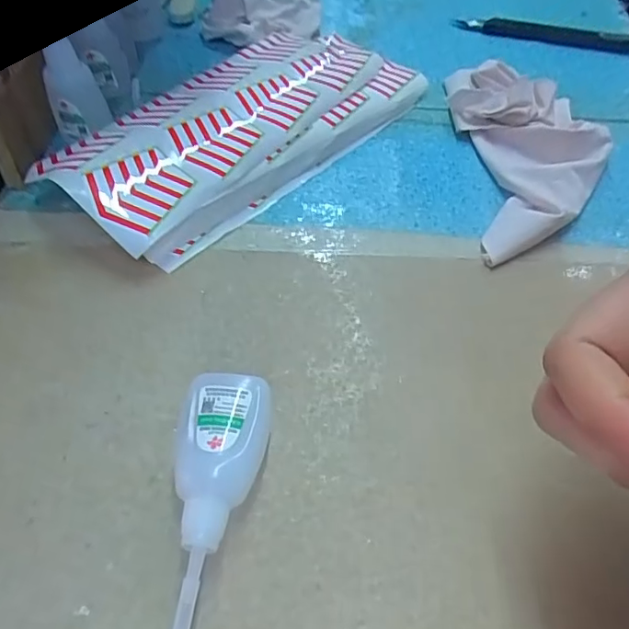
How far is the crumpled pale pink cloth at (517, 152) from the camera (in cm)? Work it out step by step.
Endpoints: (487, 60), (529, 249)
Physical span ≈ 11.8 cm
Span in the image = sqrt((529 - 487)^2 + (249 - 60)^2) = 194 px
Focal length ≈ 550 px
Depth = focal length * physical span / span in the image = 550 * 11.8 / 194 = 33.5 cm
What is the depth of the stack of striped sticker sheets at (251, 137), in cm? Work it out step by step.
Endpoints: (27, 181), (426, 81)
Physical span ≈ 25.4 cm
Span in the image = sqrt((426 - 27)^2 + (181 - 81)^2) = 411 px
Depth = focal length * physical span / span in the image = 550 * 25.4 / 411 = 34.0 cm
